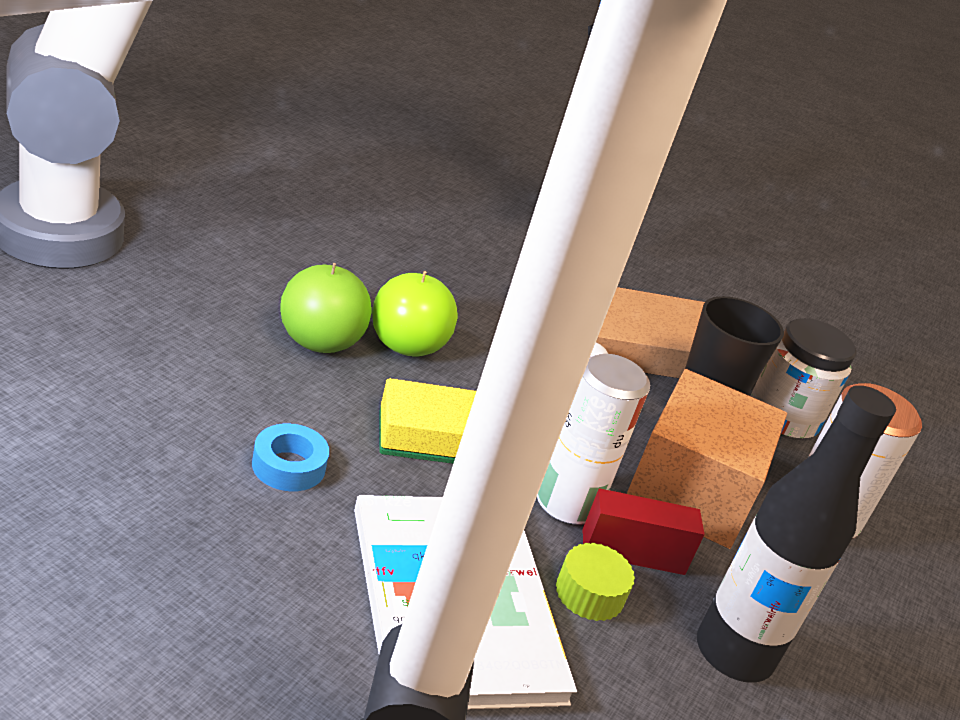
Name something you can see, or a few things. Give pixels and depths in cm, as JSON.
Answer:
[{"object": "box", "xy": [710, 454], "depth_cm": 86.6}]

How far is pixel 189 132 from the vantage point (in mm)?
1261

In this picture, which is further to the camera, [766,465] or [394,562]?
[766,465]

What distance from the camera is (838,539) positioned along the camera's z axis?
71.0 cm

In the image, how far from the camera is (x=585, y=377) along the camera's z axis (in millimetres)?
810

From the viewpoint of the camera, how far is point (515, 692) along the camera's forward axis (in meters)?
0.712

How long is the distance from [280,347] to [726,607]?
17.29 inches

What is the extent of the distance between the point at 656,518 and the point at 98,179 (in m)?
0.575

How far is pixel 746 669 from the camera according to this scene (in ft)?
2.552

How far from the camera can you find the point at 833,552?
0.715m

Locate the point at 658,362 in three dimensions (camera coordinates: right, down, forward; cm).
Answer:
(17.1, 0.2, 107.0)

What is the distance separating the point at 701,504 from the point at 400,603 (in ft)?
0.889

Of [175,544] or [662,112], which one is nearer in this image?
[662,112]

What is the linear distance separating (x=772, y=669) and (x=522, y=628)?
0.183m

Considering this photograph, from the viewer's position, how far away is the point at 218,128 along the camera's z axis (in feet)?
4.219

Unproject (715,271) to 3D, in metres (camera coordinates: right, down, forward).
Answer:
(0.270, -0.102, 1.286)

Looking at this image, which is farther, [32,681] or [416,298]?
[416,298]

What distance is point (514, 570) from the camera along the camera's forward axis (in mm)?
800
